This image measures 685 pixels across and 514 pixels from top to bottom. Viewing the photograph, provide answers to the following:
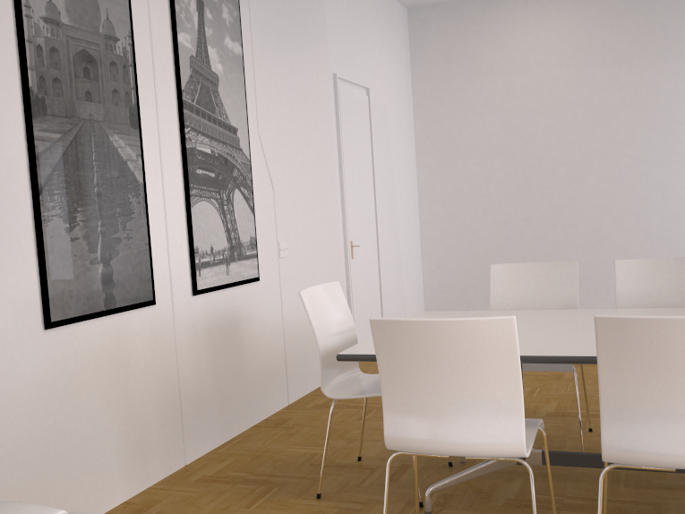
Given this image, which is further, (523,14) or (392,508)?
(523,14)

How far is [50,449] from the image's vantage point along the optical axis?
322 centimetres

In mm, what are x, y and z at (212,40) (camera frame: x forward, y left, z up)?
(4557, 745, 1238)

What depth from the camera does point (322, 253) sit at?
6.01 metres

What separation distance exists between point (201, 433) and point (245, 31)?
2.48m

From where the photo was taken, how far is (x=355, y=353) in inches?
122

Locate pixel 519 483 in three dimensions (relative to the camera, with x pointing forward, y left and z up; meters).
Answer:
(3.60, -0.80, -1.03)

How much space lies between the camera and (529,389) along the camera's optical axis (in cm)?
536

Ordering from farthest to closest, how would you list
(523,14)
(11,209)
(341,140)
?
(523,14) > (341,140) > (11,209)

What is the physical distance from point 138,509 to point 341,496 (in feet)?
3.01

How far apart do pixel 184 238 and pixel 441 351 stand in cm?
210

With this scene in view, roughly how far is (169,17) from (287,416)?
250 cm

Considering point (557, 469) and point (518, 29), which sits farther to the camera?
point (518, 29)

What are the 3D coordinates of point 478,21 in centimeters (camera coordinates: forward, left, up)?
(875, -148, 257)

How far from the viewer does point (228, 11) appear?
187 inches

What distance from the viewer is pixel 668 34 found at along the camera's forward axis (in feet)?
26.5

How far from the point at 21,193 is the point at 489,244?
645 cm

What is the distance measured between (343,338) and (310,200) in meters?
2.15

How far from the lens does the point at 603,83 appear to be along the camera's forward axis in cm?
834

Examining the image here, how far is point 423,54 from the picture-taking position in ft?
29.5

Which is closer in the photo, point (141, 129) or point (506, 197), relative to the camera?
point (141, 129)

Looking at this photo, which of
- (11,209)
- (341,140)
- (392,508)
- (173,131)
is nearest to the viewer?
(11,209)

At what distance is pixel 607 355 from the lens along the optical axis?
2379 mm
